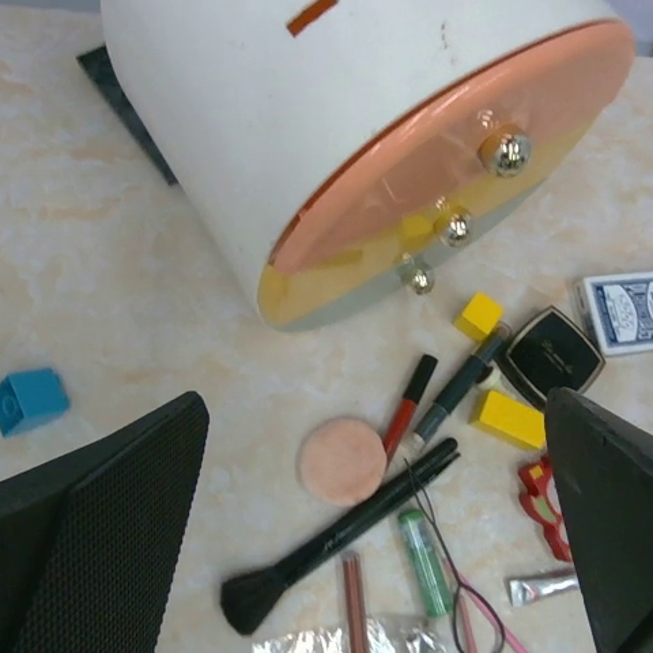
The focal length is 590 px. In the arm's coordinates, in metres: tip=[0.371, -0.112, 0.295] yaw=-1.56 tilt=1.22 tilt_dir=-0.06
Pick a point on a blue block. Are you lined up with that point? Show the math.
Blue block: at (27, 397)
Where the gripper would land if lowered straight down: (302, 488)
Gap right in the picture ≈ -0.175 m
Gap up in the picture ≈ 0.049 m
Picture right, in the arm's axes = (cos(yaw), sin(yaw)) = (cos(-1.56), sin(-1.56)) = (0.011, -1.000)
Picture up, in the arm's axes = (-sin(yaw), cos(yaw)) = (1.000, 0.011)
Move = gap right × picture right + gap up × picture up = -0.175 × (0.011, -1.000) + 0.049 × (1.000, 0.011) = (0.047, 0.176) m
Target = tip + move = (0.371, -0.112) + (0.047, 0.176) = (0.418, 0.064) m
Distance to move = √(0.047² + 0.176²) = 0.182 m
Lined up (within 0.02 m)? 0.182 ≥ 0.02, so no
